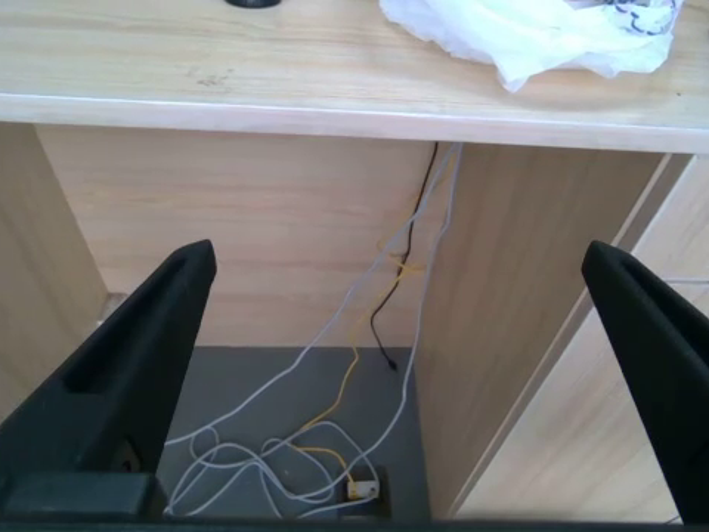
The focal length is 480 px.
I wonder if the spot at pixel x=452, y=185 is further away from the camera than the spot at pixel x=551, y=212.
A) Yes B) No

A

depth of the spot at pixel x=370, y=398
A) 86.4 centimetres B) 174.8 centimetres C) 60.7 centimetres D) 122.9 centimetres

D

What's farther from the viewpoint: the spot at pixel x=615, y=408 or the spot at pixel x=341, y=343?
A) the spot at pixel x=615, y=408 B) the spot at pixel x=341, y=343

B

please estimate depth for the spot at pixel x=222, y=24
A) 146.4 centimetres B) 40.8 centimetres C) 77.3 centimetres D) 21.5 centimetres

B

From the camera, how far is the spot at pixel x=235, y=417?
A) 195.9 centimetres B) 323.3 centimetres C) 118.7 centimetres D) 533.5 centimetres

C

